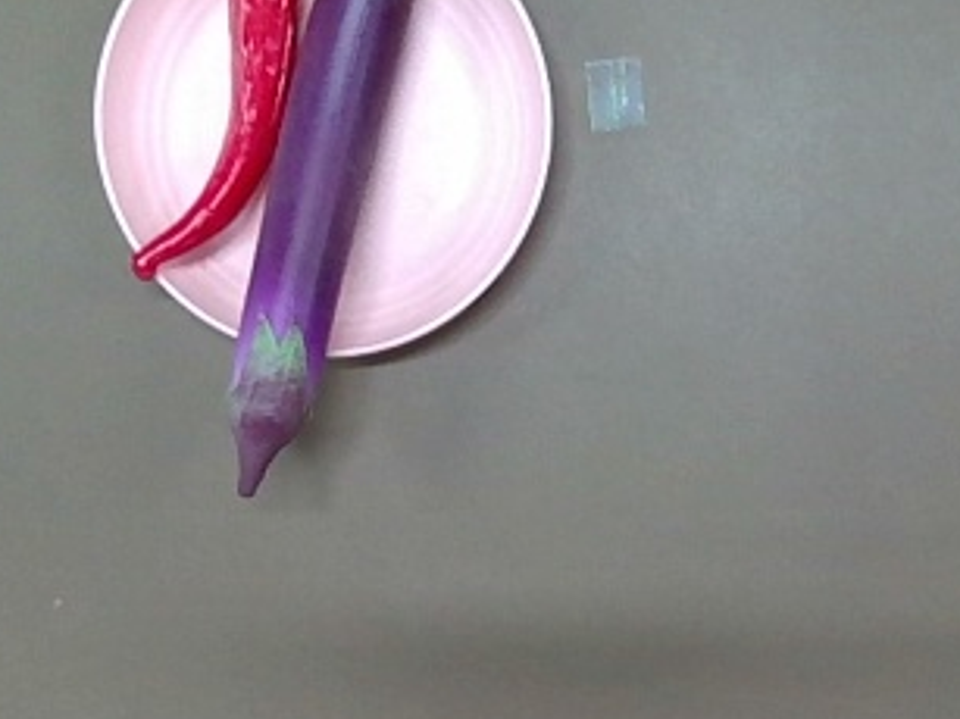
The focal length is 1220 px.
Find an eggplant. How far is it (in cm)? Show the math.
Location: (348, 48)
Opposite edges: (270, 186), (358, 207)
Span in pixels = √((358 - 270)² + (207 - 186)²) = 90 px
True span ≈ 3.7 cm
Depth = focal length · true span / span in pixels = 1220 · 3.7 / 90 = 50.2 cm
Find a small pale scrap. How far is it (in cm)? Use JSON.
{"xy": [620, 76], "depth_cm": 53.4}
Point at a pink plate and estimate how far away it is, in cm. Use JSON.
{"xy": [461, 173], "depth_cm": 53.5}
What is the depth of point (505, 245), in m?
0.524
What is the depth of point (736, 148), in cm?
53.5
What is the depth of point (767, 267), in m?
0.540
